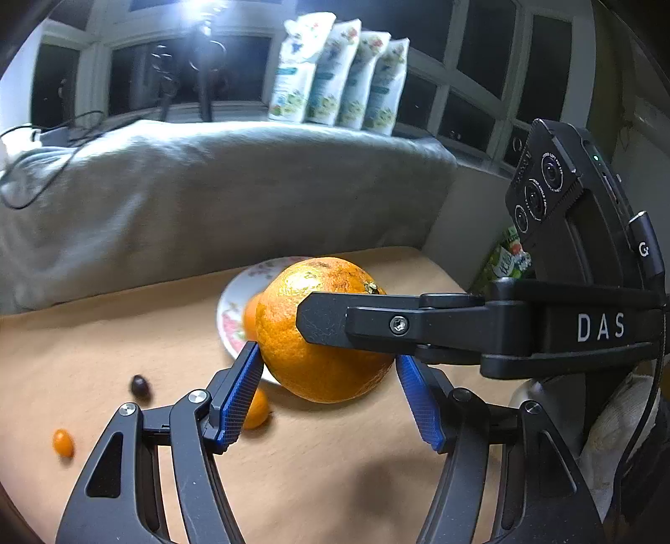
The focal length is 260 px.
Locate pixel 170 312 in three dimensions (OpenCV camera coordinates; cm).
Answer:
(-18.4, 3.9, 25.4)

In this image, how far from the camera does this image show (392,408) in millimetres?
219

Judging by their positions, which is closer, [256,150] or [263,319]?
[263,319]

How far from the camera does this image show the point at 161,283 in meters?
0.26

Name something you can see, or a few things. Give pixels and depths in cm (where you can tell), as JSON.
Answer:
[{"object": "dark grape", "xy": [140, 385], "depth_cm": 16.9}, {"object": "large orange", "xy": [323, 368], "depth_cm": 9.5}, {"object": "small orange kumquat", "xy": [63, 444]}, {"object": "grey cloth-covered bulk", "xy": [210, 188], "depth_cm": 23.1}, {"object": "tan tabletop", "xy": [126, 327], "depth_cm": 22.2}, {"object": "flowered white plate", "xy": [235, 301], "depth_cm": 26.3}]

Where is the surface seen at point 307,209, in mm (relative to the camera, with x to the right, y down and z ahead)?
(-28, -85, 310)

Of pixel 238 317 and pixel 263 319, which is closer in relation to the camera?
pixel 263 319

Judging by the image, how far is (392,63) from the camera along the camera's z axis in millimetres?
376

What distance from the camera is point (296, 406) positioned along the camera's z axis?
208mm

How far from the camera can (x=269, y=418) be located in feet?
0.64

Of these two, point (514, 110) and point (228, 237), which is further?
point (514, 110)

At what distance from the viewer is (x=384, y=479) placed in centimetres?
16.1

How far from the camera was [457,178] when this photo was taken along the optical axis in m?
0.39

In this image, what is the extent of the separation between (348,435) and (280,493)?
7.8cm

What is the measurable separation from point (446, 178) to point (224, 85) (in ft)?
2.93

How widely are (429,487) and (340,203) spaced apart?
13.16 inches

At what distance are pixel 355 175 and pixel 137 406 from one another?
0.32 m

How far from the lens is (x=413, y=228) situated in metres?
0.42
